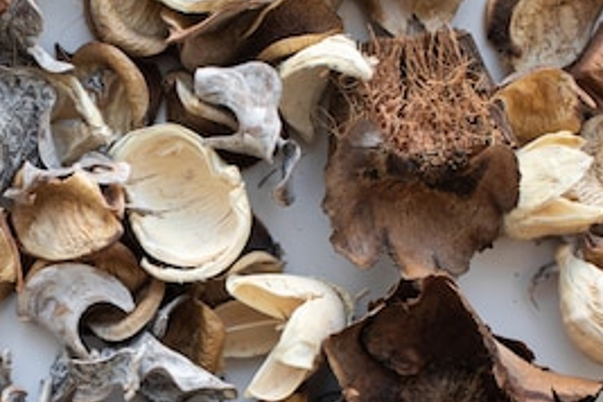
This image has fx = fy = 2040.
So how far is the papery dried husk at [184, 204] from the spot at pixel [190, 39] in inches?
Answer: 1.2
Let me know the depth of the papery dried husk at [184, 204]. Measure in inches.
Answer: 15.2
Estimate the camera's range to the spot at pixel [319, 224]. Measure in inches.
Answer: 15.4
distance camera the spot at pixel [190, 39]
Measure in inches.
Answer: 15.1
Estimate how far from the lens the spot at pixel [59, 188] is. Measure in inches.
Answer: 14.9
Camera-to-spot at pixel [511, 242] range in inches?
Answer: 15.5
